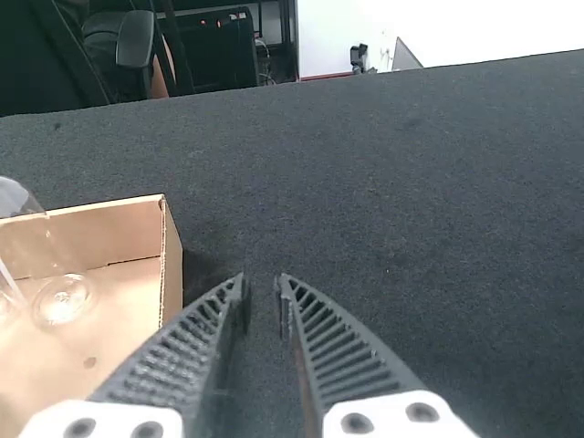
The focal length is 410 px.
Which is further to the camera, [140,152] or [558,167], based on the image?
[140,152]

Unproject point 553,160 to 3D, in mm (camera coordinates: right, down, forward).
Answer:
(192, -39, 299)

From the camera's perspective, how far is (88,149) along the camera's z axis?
1.185 ft

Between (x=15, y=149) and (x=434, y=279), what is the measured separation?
0.37 m

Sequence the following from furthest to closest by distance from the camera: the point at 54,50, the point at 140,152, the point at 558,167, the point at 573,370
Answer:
1. the point at 54,50
2. the point at 140,152
3. the point at 558,167
4. the point at 573,370

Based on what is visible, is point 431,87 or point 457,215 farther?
point 431,87

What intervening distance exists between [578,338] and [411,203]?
0.395 ft

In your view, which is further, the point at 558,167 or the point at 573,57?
the point at 573,57

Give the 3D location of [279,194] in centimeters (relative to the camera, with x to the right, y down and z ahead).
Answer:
(-0.5, -1.5, 30.2)

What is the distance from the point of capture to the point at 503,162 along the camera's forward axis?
302 millimetres

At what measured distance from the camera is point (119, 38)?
83.5cm

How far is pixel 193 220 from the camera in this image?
11.57 inches

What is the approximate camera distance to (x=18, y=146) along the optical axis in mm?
375

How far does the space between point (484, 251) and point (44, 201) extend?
12.52 inches

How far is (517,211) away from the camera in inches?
10.68

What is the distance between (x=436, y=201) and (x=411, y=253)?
4.9cm

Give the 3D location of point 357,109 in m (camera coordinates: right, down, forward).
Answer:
(0.062, -0.092, 0.362)

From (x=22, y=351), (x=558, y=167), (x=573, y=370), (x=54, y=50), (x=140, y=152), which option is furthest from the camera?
(x=54, y=50)

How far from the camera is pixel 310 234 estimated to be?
27.4 cm

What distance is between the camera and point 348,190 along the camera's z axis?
29.9 centimetres

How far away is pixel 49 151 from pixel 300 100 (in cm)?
22.7

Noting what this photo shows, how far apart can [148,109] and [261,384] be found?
0.940ft

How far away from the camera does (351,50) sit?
1615mm
